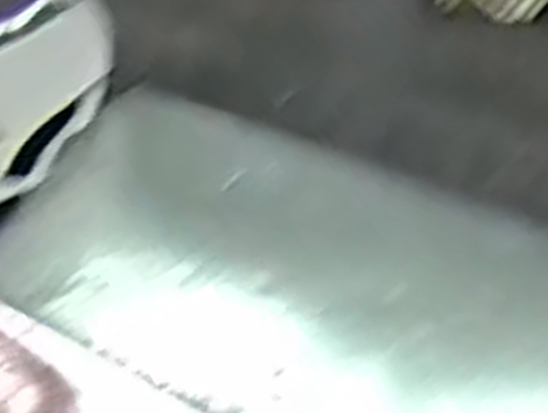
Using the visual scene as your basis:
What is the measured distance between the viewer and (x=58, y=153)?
0.82 meters

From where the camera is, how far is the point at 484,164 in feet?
2.66

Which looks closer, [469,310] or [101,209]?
[469,310]

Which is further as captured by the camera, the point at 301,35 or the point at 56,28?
the point at 301,35

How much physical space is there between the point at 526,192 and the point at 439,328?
0.20 metres

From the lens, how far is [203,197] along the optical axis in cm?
75.3

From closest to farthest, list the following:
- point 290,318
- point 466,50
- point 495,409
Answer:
point 495,409
point 290,318
point 466,50

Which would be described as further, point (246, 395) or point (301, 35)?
point (301, 35)

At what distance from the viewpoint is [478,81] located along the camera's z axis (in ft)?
2.99

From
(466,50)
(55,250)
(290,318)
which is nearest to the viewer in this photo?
(290,318)

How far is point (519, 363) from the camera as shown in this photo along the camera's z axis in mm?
596

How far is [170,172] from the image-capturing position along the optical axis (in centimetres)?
78.7

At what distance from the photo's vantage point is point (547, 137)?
848mm

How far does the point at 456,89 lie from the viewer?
2.976 ft

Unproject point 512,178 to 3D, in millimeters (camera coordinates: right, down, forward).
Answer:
(162, -19, 803)

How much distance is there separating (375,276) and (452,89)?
287 mm

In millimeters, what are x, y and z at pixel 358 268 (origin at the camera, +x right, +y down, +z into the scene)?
(48, 35, 672)

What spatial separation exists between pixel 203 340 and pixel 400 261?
0.392 ft

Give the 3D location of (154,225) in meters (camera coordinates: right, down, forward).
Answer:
(-0.073, 0.011, 0.743)

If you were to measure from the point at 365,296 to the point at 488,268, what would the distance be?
2.74 inches

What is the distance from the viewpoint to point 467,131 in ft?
2.81

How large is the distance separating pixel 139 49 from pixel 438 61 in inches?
10.12

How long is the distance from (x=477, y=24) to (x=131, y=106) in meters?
0.32
